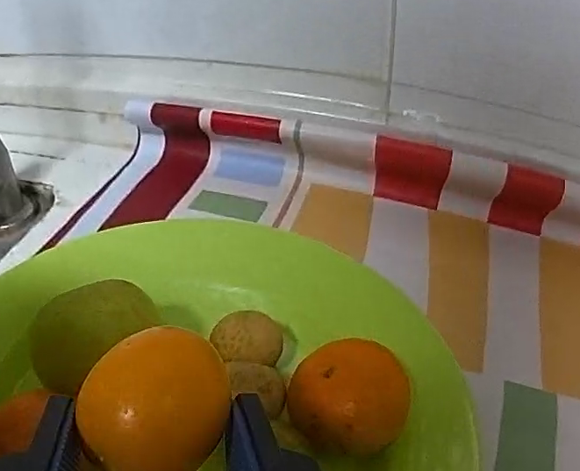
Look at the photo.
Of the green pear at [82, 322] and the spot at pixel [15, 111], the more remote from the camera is the spot at pixel [15, 111].
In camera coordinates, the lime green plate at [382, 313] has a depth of 22.3 centimetres.
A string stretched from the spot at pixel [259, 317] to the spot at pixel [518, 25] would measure 20.2 centimetres.
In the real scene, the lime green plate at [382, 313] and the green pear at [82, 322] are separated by 12.0 centimetres, point to point.
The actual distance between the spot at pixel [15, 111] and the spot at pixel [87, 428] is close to 33.8 centimetres.
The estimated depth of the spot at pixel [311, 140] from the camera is 30.5 centimetres.
